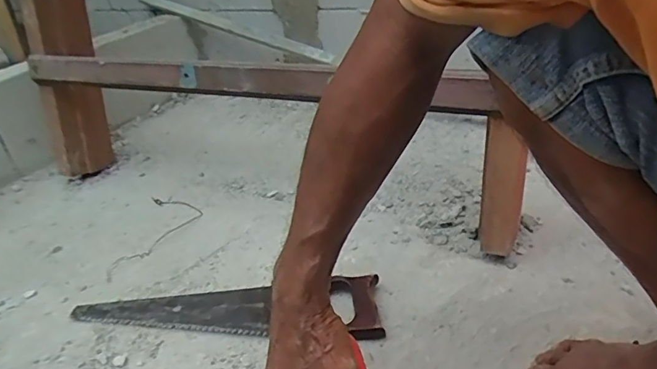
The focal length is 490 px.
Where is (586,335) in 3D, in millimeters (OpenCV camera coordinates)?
(285, 167, 524)

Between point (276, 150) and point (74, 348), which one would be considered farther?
point (276, 150)

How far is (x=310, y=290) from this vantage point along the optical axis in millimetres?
374

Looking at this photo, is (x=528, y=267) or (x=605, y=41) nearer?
(x=605, y=41)

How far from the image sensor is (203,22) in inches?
54.44

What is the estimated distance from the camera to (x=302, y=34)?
1265 mm

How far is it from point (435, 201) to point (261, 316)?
0.351 meters

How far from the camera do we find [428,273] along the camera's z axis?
65.1cm

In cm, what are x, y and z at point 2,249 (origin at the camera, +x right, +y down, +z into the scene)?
(-55.0, 11.1, 86.3)

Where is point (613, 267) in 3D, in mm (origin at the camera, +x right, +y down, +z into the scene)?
(368, 107, 615)

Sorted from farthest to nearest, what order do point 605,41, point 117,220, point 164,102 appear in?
point 164,102, point 117,220, point 605,41

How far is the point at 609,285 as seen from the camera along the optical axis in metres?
0.593

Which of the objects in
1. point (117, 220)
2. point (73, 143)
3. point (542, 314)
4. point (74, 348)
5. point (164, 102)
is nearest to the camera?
point (542, 314)

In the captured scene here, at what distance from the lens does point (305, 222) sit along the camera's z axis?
0.375 meters

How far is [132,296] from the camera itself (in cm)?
68.9

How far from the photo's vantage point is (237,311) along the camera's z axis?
2.032 feet

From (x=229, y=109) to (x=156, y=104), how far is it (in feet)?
0.723

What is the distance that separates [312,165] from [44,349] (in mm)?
478

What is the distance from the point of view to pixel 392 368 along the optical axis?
20.60 inches

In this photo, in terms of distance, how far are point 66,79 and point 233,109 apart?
0.414 metres

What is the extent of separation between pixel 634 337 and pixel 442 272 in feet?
0.757

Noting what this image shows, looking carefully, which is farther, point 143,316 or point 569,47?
point 143,316

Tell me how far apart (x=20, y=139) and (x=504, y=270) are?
3.297 feet
